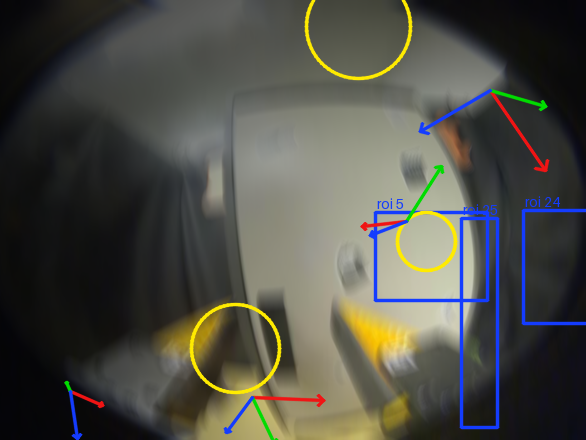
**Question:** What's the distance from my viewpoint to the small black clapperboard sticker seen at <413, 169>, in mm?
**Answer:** About 243 mm

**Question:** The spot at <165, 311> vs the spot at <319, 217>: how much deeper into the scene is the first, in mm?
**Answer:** About 430 mm

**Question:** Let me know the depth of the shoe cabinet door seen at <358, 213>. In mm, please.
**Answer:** About 233 mm

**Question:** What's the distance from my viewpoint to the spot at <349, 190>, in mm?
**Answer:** About 241 mm

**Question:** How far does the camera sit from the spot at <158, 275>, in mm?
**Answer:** About 718 mm

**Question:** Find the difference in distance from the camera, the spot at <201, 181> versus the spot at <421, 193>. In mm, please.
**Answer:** About 761 mm

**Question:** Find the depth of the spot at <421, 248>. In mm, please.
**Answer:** About 217 mm

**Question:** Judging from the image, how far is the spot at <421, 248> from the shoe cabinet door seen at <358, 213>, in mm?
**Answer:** About 100 mm

